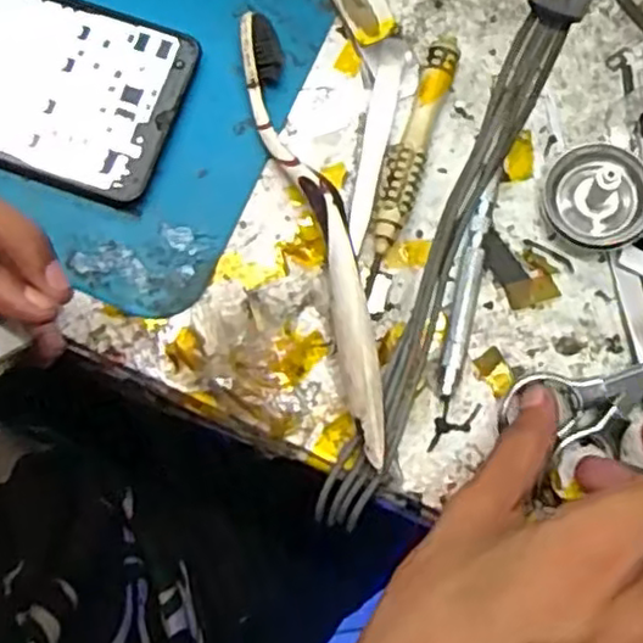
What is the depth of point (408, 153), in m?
0.302
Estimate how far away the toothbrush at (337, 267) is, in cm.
29.7
